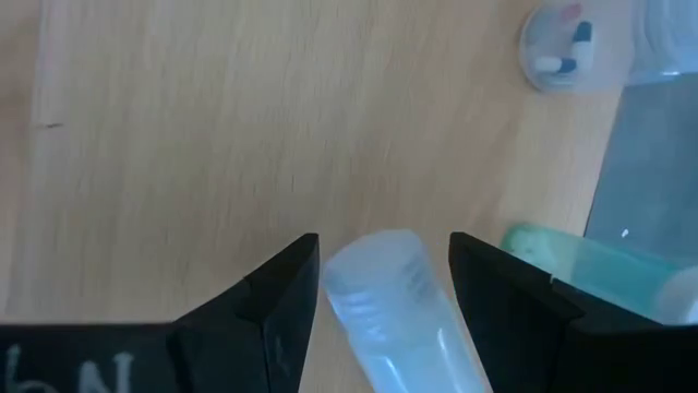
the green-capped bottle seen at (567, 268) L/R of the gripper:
Right.
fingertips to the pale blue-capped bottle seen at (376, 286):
0.1 centimetres to the left, then 1.6 centimetres down, then 0.6 centimetres forward.
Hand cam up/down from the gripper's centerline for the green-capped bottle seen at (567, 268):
Down.
